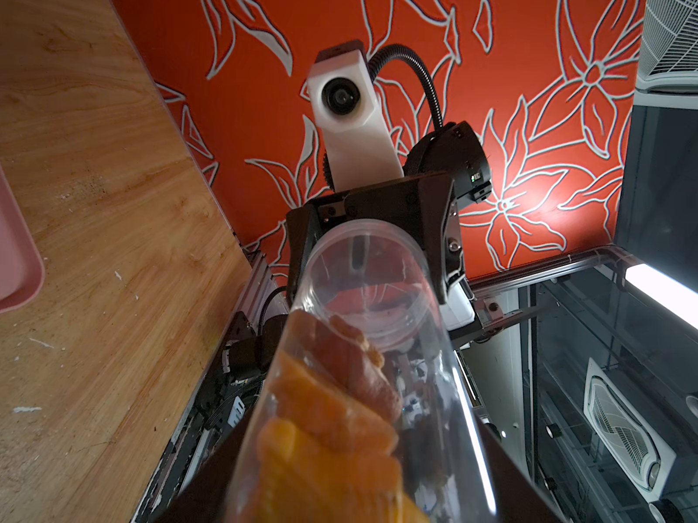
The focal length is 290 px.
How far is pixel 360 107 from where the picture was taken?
0.189 m

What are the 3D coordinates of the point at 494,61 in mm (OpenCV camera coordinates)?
(298, -382, 580)

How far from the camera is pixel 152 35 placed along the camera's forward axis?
22.04 inches

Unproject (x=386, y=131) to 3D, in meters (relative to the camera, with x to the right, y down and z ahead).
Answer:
(0.026, -0.084, 0.200)

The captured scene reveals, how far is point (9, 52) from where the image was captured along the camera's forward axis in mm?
304

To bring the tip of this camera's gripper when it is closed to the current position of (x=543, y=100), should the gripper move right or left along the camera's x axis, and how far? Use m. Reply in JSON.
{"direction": "right", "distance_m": 0.418}

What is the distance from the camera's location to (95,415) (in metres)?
0.300

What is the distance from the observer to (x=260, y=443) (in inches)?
3.61

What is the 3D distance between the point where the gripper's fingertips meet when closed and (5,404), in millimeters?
315

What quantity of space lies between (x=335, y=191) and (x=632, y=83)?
773 mm

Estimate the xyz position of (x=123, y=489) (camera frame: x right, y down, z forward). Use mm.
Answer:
(-230, 218, 309)

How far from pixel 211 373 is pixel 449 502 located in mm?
470

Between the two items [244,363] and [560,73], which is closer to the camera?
[244,363]

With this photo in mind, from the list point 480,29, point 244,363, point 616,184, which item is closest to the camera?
point 244,363

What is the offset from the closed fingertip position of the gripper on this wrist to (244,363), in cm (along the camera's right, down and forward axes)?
(-17.7, 11.3, 40.7)

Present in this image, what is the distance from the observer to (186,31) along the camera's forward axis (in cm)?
55.7

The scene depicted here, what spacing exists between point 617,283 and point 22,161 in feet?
3.633

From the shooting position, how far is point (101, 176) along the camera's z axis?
37.4 cm

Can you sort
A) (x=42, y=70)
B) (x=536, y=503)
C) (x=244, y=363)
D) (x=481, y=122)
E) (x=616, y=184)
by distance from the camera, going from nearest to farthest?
(x=536, y=503) < (x=42, y=70) < (x=244, y=363) < (x=481, y=122) < (x=616, y=184)

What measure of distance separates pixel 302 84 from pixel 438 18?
0.288 metres

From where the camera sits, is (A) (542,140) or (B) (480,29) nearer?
(B) (480,29)

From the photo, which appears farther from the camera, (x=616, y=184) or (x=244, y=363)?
(x=616, y=184)

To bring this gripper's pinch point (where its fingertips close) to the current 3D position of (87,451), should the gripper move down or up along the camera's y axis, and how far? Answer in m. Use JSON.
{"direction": "down", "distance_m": 0.121}

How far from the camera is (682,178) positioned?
2150mm

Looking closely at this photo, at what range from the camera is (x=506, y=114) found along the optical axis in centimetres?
63.0

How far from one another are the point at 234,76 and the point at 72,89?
11.76 inches

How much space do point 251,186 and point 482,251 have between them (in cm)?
62.5
